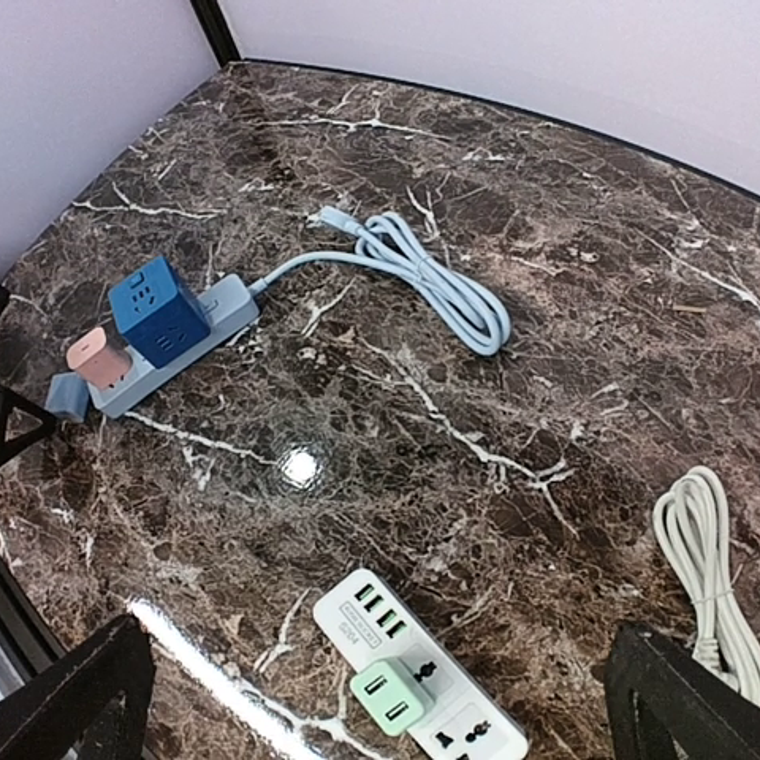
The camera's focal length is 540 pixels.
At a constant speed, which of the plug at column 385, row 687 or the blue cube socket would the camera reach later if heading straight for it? The blue cube socket.
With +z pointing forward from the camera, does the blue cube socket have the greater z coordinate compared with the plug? Yes.
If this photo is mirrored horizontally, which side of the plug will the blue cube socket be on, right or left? Right.
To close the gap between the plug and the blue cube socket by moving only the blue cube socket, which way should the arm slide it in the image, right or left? Right.
